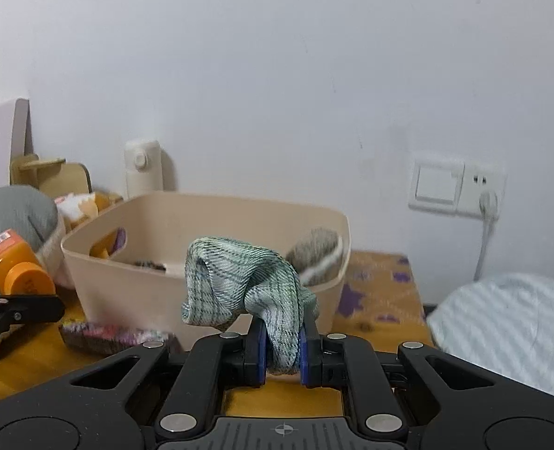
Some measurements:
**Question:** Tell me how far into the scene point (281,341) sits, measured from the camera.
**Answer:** Roughly 112 millimetres.

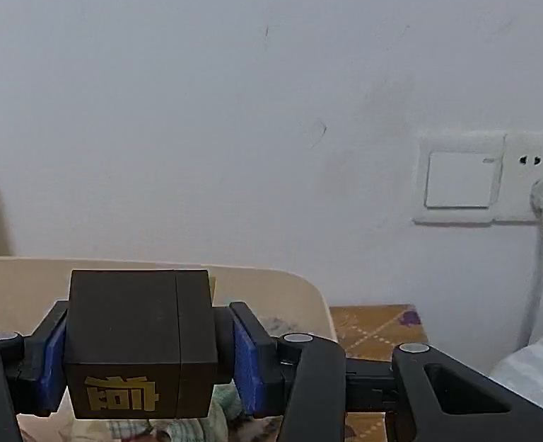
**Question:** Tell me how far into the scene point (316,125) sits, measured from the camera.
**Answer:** Roughly 458 millimetres.

